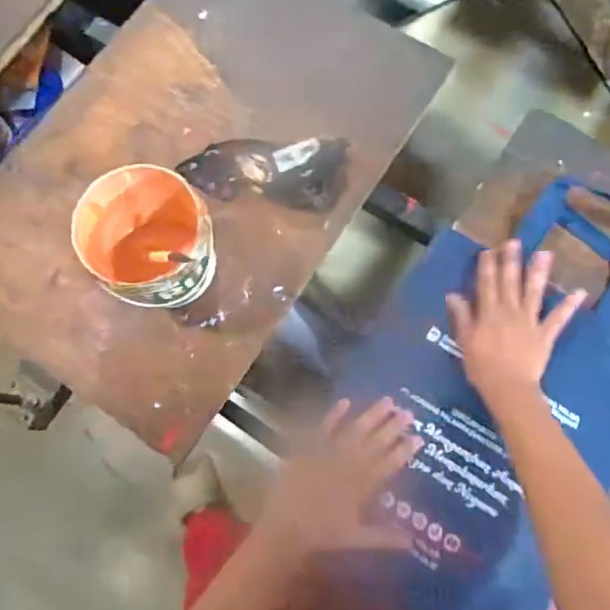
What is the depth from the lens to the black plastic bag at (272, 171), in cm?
63.8
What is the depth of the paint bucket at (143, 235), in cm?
57.2
